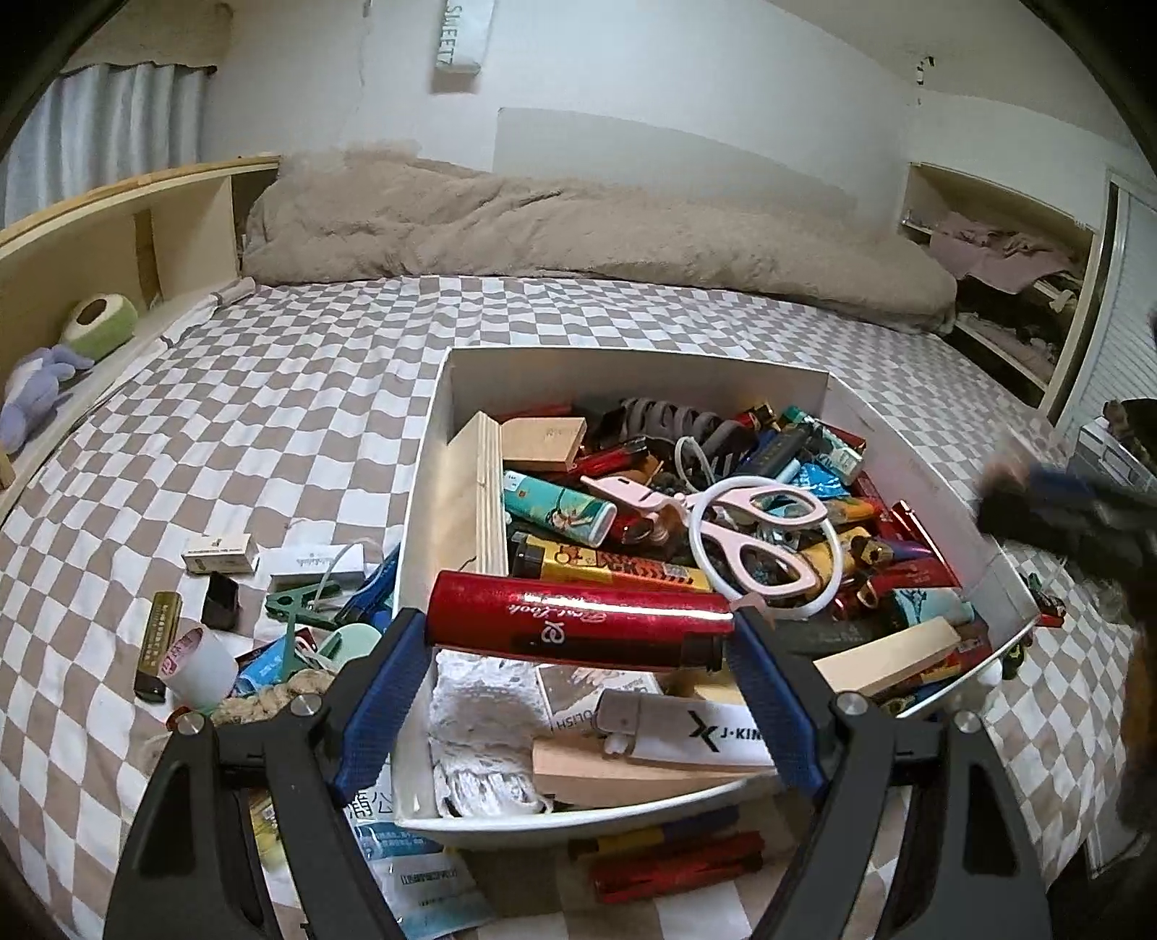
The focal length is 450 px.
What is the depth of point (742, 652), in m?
0.10
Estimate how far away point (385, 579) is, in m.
0.26
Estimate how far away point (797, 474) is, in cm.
27.0
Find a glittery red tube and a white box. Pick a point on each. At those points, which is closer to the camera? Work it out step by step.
Glittery red tube: at (652, 631), depth ≈ 10.5 cm
White box: at (496, 379), depth ≈ 28.5 cm
Compare the depths: 10.5 < 28.5
Closer: glittery red tube
